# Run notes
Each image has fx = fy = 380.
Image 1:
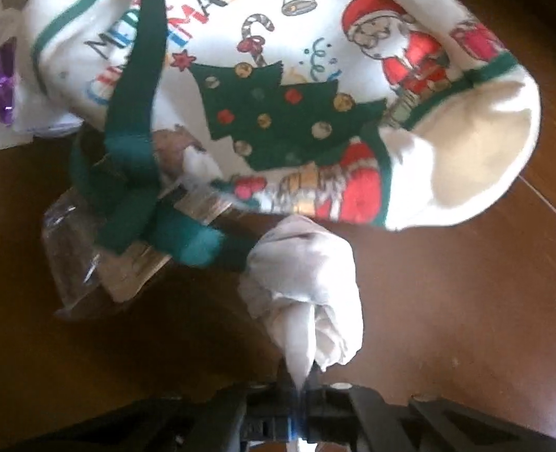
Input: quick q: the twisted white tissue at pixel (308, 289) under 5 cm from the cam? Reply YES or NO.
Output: NO
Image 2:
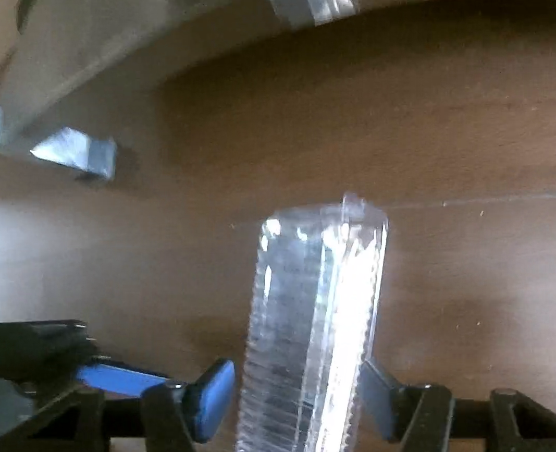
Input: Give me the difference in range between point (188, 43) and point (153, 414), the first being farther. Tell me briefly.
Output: Just about 8.3 cm.
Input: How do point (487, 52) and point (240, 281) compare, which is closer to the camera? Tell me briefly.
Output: Point (487, 52) is nearer.
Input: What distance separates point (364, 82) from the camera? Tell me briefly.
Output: Close to 21.6 cm.
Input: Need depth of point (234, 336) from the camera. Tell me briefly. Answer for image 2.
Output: Somewhere near 23.4 cm.
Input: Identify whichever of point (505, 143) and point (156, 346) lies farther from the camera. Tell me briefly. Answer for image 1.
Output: I think point (156, 346).
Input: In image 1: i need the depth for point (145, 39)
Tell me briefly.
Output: The camera is 11.2 cm from point (145, 39).
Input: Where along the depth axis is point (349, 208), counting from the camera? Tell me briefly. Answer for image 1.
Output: Roughly 10.6 cm from the viewpoint.
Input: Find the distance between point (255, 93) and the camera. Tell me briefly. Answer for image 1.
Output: The depth is 13.1 cm.
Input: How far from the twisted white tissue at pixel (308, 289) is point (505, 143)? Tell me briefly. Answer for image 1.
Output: About 8.8 cm, straight-line.
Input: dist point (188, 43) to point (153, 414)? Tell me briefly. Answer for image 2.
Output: approx 14.7 cm
